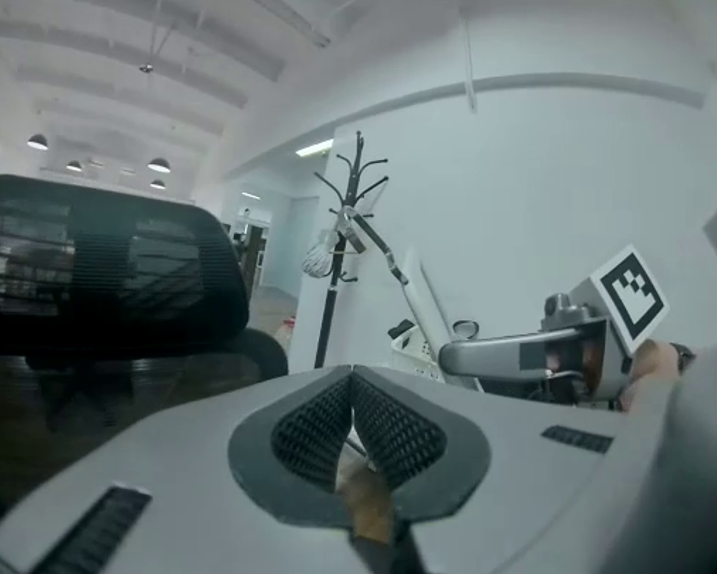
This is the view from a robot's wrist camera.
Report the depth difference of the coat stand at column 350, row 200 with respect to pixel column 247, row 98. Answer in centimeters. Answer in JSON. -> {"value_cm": -185.8}
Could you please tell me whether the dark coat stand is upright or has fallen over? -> The coat stand is upright.
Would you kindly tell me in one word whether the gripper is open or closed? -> Closed
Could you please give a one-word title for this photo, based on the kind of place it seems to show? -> Office
